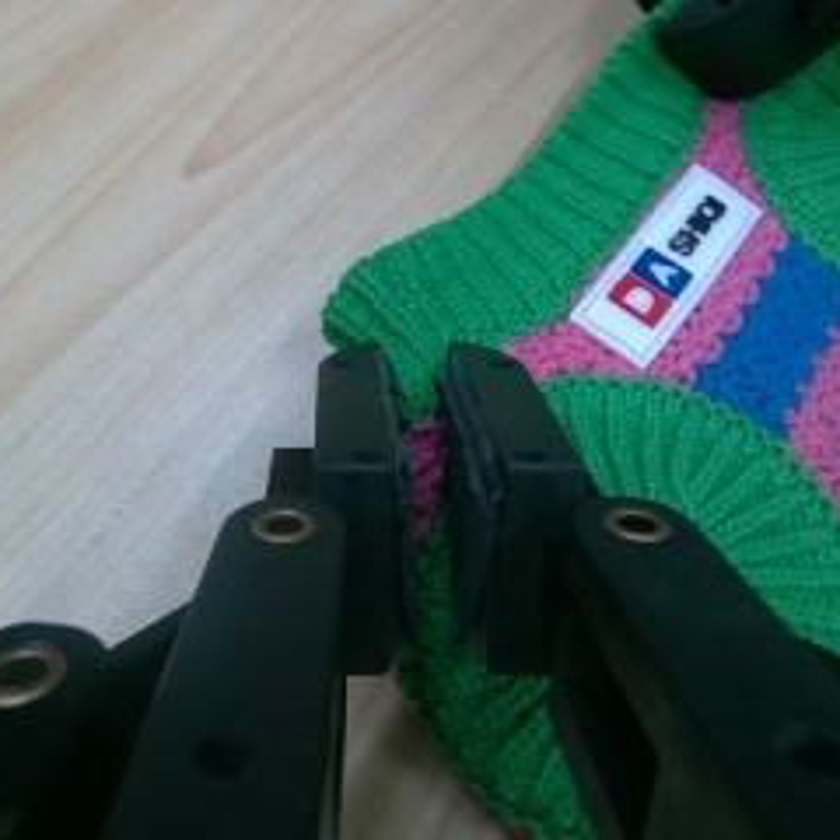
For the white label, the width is 13 mm.
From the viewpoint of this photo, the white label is 112 mm away.
